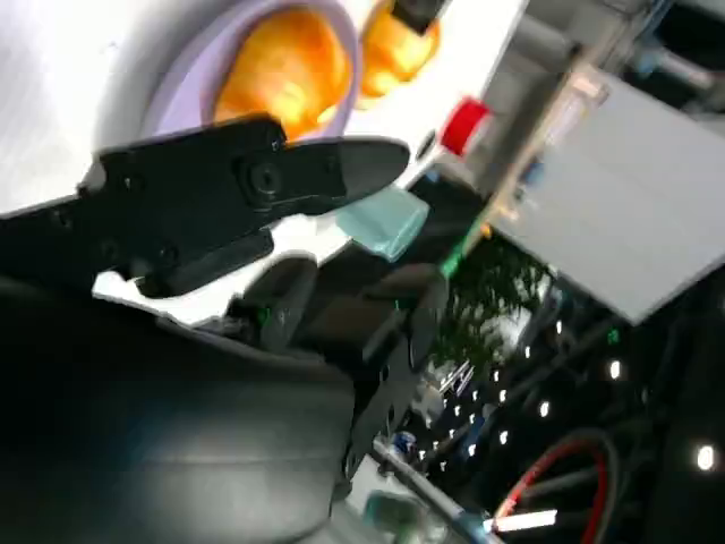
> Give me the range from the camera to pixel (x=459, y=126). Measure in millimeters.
765 millimeters from the camera.
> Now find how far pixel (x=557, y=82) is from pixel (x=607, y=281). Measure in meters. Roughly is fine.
Roughly 1.09 meters.
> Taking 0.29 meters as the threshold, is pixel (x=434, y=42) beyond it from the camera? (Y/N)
Y
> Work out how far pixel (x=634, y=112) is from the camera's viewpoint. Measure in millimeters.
Pixel (x=634, y=112) sits about 1942 millimeters away.
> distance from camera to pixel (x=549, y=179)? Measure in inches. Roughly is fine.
Maybe 91 inches.
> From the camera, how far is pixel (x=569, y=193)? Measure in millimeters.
It's about 2289 millimeters away.
